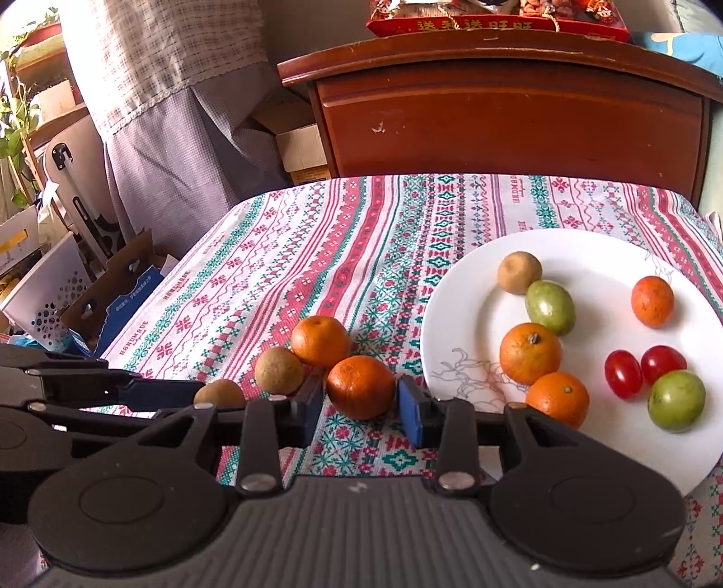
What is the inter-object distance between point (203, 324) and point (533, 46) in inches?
14.52

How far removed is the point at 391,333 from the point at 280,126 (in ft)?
1.639

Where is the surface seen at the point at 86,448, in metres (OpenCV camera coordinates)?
(-0.090, 0.048, 0.077)

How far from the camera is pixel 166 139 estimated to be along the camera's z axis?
0.442 metres

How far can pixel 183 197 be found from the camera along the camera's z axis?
0.511 m

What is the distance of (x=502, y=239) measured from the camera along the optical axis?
0.225m

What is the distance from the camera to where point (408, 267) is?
239mm

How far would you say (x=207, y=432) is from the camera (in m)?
0.075

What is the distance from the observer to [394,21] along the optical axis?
1.226ft

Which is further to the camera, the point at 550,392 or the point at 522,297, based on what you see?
the point at 522,297

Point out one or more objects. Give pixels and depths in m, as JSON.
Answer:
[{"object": "white plate", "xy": [596, 281], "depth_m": 0.187}, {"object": "orange", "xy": [360, 386], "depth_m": 0.151}]

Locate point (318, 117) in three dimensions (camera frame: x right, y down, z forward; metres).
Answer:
(-0.045, -0.213, 0.340)

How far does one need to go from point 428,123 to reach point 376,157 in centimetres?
7.1

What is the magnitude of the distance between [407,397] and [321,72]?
0.321 m

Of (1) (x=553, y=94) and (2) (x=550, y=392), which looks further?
(1) (x=553, y=94)

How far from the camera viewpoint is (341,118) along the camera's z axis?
0.326m

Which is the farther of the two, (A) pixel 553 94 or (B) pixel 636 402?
(A) pixel 553 94

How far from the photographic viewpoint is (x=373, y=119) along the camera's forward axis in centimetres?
31.6
